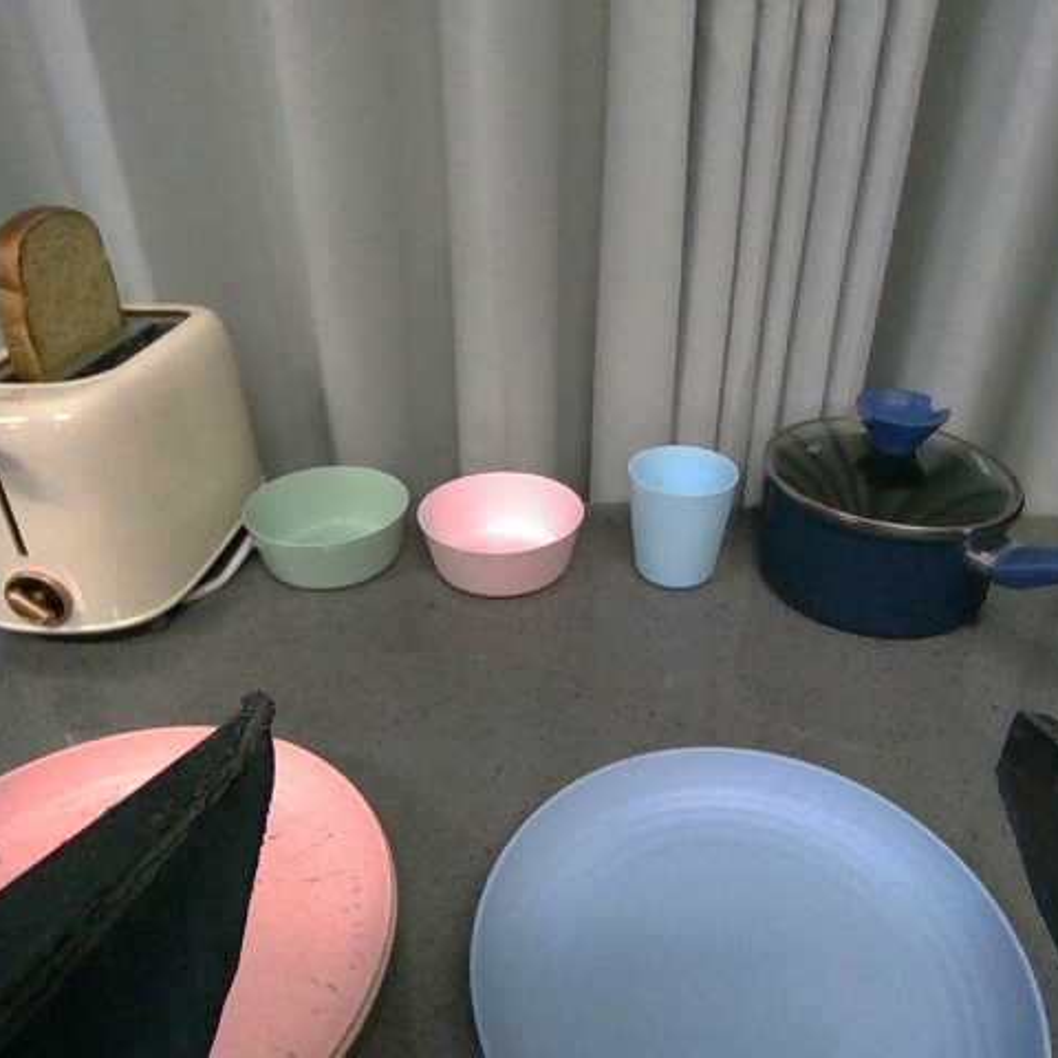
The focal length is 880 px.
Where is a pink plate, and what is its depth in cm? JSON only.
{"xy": [320, 931], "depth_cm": 37.4}
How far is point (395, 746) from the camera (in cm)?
48.6
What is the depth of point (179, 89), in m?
0.60
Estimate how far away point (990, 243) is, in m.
0.61
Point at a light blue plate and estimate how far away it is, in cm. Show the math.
Location: (702, 902)
Endpoints: (481, 902), (995, 902)
Size in the image = 995 − 481 = 514 px
Real size ≈ 21.9 cm
Depth = focal length × real size ÷ size in the image = 880 × 21.9 ÷ 514 = 37.5 cm
